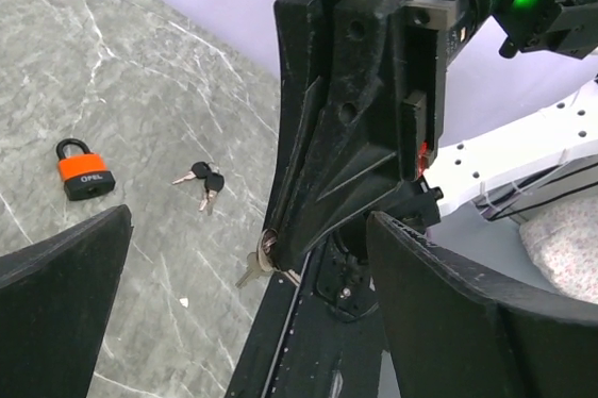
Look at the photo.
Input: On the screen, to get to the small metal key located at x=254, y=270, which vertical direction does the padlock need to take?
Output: down
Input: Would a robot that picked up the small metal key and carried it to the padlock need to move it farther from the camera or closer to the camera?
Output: farther
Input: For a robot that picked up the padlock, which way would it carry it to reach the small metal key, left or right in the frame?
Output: right
